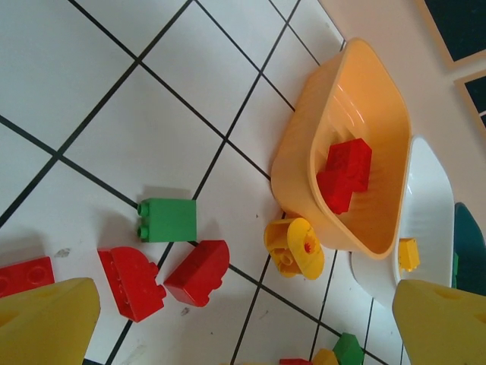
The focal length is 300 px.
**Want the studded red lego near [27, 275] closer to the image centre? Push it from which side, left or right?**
Left.

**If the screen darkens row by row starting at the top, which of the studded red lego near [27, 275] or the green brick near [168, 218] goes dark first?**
The green brick.

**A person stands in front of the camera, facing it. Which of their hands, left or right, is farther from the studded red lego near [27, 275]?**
Left.

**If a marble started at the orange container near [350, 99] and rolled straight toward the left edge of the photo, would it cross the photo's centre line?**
Yes.

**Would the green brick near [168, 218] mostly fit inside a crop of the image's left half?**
Yes.

